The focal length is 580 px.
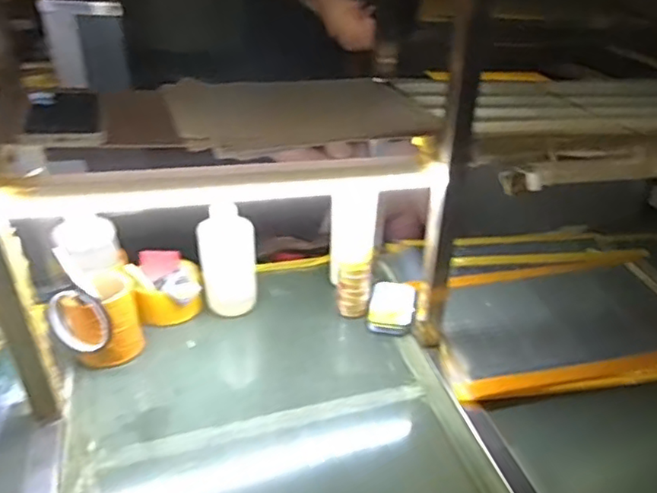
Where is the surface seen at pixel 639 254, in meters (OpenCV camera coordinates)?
(0.656, 0.015, 1.167)

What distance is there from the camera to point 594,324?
3.102 feet

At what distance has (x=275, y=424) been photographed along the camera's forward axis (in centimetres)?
73.7

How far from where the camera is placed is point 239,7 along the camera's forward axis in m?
2.46

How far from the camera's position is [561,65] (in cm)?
170.4

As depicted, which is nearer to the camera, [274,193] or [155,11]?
[274,193]

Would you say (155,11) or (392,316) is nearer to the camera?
(392,316)

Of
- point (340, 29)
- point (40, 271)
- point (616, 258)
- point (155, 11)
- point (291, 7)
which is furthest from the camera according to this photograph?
point (155, 11)

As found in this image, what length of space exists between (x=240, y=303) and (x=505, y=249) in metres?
0.59

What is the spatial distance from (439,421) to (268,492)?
23.5 centimetres

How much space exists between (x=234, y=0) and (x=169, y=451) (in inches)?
84.87

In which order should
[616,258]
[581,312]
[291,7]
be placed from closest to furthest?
1. [581,312]
2. [616,258]
3. [291,7]

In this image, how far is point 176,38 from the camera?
8.769 ft

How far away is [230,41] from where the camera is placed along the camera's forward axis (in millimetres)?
2584

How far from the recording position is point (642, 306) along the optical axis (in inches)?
39.13

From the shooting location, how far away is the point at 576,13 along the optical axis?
1.50 m

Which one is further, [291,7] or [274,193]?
[291,7]

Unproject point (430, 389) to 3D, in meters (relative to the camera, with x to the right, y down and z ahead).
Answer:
(0.141, 0.199, 0.782)

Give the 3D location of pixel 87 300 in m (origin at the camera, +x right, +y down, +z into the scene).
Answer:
(-0.295, 0.069, 0.755)

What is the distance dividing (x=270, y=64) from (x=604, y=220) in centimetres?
150.7

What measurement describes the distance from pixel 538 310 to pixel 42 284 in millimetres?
756

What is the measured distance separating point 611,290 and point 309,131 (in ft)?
1.99

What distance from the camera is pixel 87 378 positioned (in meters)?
0.79
